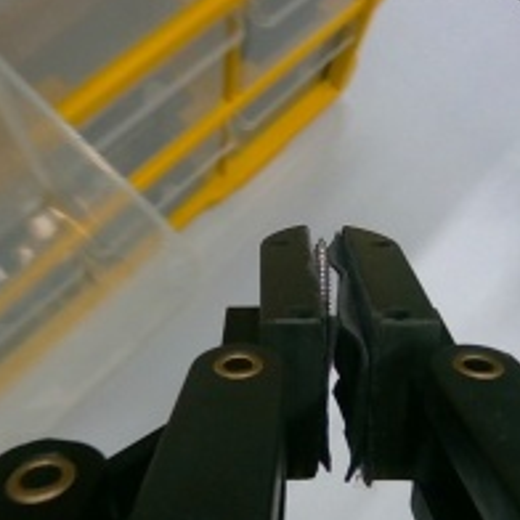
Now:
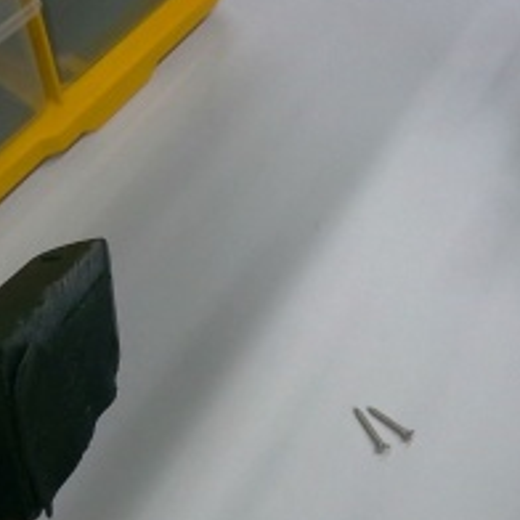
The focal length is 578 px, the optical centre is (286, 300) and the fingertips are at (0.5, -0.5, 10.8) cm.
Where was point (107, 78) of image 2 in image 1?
[257, 155]
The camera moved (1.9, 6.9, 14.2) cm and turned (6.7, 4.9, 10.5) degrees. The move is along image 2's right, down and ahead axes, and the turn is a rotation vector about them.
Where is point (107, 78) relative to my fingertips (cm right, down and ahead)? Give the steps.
In image 1: (257, 155)
Lens distortion: small
Without the rotation = (257, 155) rotated by (-6.7, -4.9, -10.5) degrees = (189, 236)
Disparity in y = 236 - 78 = 158 px
Pixels from centre = 236 - 300 = -64 px
Depth = (focal length × move down - pixels from centre × move ahead) / disparity = (578 × 6.9 - (-64) × 14.2) / 158 = (3988.2 - (-908.8)) / 158 = 4897 / 158 = 31.0 cm
Right of the camera = (x - centre x) × depth / focal length = (107 - 286) × 31.0 / 578 = -9.6 cm
Down from the camera = (y - centre y) × depth / focal length = (78 - 300) × 31.0 / 578 = -11.9 cm
Offset = (right, down, depth) - fingertips = (-9.6, -11.9, 31.0) - (0.5, -0.5, 10.8) = (-10.1, -11.4, 20.2) cm
Between the fingers? no
